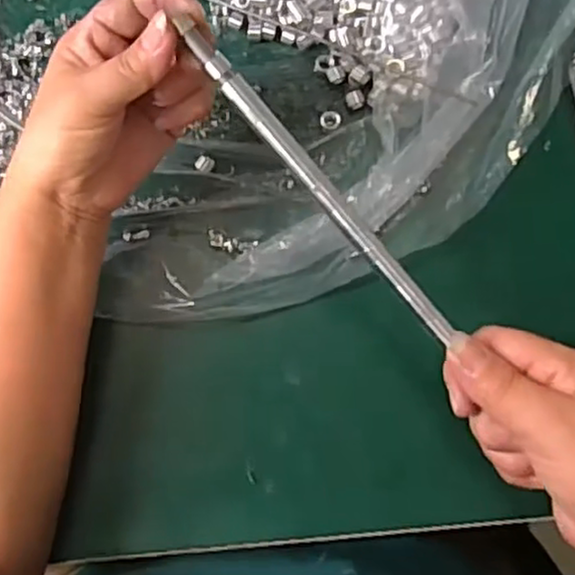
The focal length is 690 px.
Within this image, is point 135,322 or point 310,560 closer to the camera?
point 310,560

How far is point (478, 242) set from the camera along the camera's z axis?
0.43m

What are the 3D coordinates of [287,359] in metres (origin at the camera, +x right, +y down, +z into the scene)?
(-0.002, 0.040, 0.418)

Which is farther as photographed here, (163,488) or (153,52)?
(163,488)

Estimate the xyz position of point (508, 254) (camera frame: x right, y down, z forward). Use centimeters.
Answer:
(13.0, -2.2, 43.5)

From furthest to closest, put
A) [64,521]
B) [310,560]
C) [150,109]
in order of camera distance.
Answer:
[64,521] > [150,109] > [310,560]

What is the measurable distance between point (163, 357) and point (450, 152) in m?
0.22

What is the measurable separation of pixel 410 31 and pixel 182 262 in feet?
0.68

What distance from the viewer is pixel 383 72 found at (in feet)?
1.42

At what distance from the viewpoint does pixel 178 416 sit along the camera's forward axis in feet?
1.35

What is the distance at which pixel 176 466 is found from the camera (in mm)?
409

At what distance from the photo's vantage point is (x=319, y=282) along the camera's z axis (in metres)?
0.42

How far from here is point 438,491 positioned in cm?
41.5

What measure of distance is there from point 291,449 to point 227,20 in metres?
0.27

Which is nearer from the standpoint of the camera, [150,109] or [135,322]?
[150,109]

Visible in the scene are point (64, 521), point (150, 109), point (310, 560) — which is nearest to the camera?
point (310, 560)

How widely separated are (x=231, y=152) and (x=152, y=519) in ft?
0.72

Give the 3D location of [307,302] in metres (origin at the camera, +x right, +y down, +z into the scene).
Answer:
(0.011, 0.007, 0.420)

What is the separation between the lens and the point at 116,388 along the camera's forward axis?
40.9 centimetres

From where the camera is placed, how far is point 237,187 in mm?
423

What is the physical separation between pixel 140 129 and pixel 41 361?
5.00 inches

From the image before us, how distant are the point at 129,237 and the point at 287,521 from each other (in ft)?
0.60

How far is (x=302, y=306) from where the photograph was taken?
1.376 ft
